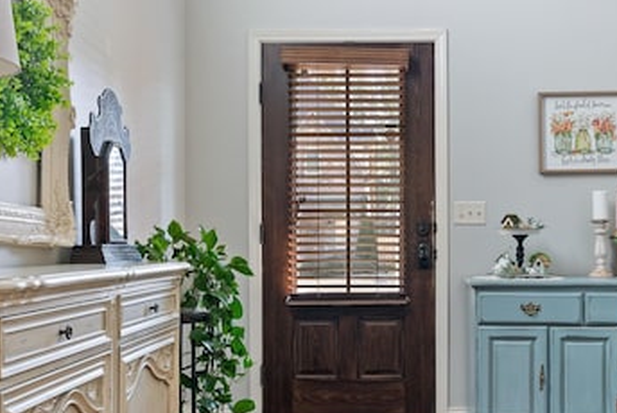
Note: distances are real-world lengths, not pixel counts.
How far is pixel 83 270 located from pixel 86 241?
59 cm

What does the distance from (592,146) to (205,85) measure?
2089 mm

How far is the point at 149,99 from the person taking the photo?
3.55 meters

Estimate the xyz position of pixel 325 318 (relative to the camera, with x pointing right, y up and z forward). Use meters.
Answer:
(0.09, -0.60, 3.97)

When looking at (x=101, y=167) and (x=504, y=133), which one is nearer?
(x=101, y=167)

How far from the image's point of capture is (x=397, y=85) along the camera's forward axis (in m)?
3.99

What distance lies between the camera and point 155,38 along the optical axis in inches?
144

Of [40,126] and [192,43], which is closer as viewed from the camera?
[40,126]

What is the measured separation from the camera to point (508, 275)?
3.64m

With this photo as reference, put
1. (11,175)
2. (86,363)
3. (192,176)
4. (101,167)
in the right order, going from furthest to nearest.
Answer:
1. (192,176)
2. (101,167)
3. (11,175)
4. (86,363)

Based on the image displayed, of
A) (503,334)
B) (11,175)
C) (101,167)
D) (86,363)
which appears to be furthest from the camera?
(503,334)

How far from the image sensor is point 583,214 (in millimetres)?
3881

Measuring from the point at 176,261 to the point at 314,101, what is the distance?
143 centimetres

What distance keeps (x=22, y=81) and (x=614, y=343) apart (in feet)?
8.93

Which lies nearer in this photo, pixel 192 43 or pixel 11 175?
pixel 11 175

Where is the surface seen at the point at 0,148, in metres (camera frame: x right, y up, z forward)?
(-0.83, 0.16, 2.13)

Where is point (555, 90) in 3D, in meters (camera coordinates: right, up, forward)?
(1.31, 0.62, 3.94)

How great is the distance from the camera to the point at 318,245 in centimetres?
397

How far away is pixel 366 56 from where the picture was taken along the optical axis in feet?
13.1

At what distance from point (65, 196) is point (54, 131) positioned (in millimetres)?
248

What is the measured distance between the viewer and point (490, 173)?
12.9ft

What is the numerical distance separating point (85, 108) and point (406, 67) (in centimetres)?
181

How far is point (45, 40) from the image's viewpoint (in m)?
2.25
